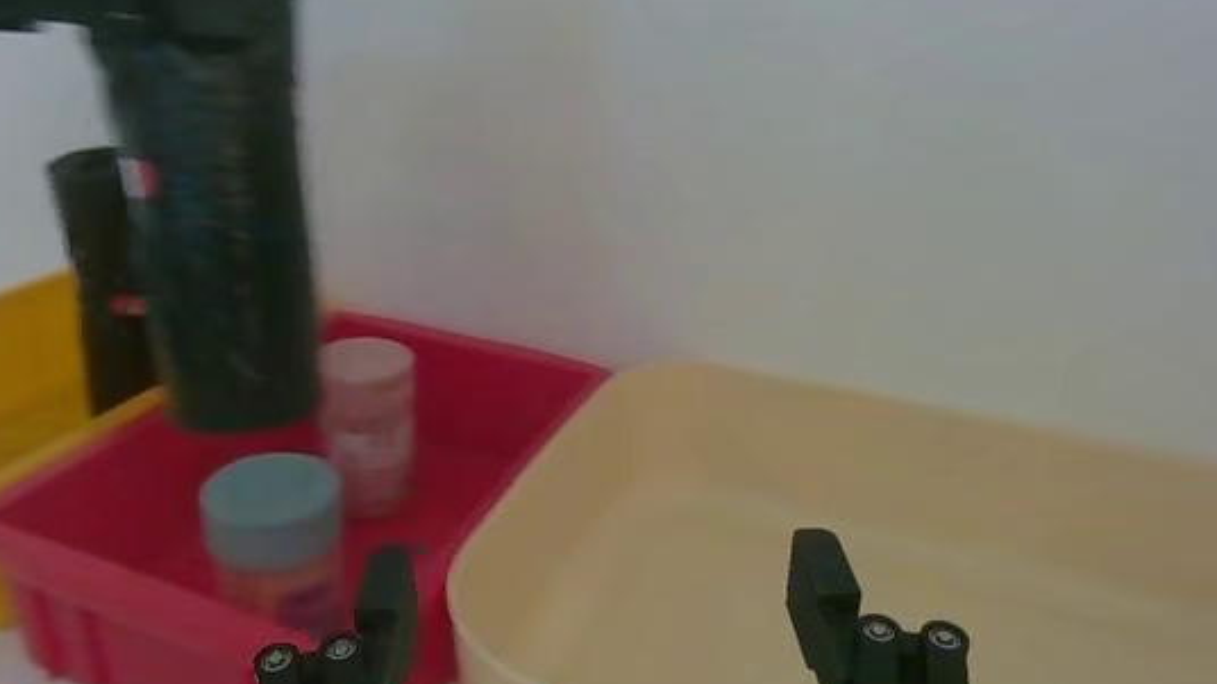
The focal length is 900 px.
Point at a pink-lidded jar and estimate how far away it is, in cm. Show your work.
Pixel: (368, 373)
Edge pixels: (367, 337), (367, 516)
Size in the image = 516 - 337 = 179 px
Physical size ≈ 9.0 cm
Depth = focal length * physical size / size in the image = 900 * 9.0 / 179 = 45.3 cm
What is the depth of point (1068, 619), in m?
0.41
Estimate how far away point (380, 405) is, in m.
0.42
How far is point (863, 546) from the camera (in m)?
0.45
